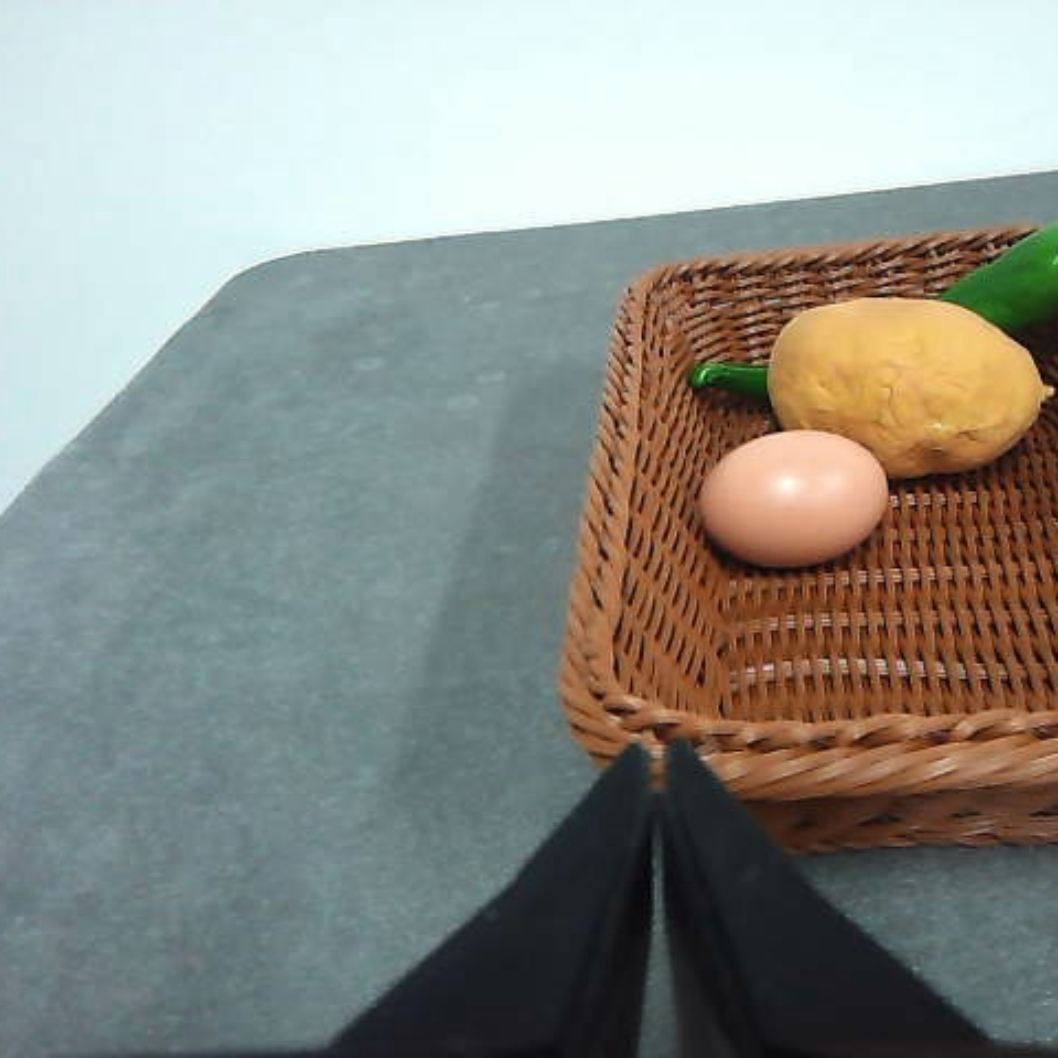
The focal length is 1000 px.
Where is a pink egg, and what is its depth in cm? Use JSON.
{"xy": [796, 497], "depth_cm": 30.4}
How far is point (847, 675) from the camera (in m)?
0.286
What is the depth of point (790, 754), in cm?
19.6
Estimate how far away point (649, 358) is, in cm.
36.8
